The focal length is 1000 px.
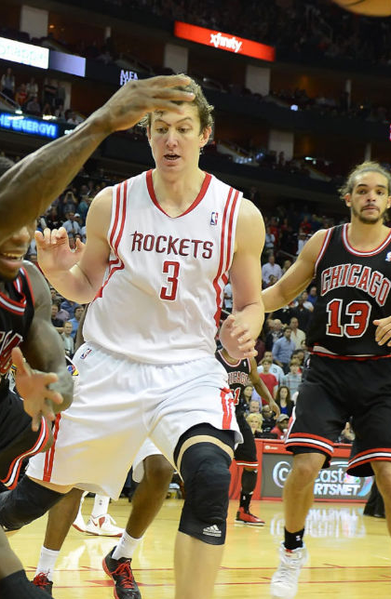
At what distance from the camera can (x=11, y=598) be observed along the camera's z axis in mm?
2681

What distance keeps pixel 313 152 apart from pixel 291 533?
3261cm

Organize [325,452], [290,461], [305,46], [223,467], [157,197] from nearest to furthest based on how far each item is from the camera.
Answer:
[223,467], [157,197], [325,452], [290,461], [305,46]

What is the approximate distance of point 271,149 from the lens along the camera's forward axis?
35533 mm

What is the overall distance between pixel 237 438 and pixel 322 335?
178 centimetres

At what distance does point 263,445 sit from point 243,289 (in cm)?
934

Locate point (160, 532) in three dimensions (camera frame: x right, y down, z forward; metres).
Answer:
(-0.32, 2.13, 9.12)

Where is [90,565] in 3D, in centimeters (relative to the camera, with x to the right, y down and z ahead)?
(-70, 179, 668)

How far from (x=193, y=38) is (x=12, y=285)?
29920 millimetres

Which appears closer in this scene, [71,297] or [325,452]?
[71,297]

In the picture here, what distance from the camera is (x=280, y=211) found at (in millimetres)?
31889

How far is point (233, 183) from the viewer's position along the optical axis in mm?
31534

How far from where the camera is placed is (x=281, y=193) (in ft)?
111

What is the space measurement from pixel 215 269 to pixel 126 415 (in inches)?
28.4

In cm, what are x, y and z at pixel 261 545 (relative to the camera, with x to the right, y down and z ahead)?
(57, 214, 868)

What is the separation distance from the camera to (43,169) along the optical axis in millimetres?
2578

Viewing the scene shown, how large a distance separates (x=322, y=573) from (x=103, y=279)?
12.3ft

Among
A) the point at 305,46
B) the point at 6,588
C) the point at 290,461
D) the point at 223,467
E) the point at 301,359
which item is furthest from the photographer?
the point at 305,46

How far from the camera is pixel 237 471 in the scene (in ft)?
41.8

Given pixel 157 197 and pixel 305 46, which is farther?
pixel 305 46

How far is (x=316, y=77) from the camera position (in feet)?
121

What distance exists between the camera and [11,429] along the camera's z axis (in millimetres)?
3902
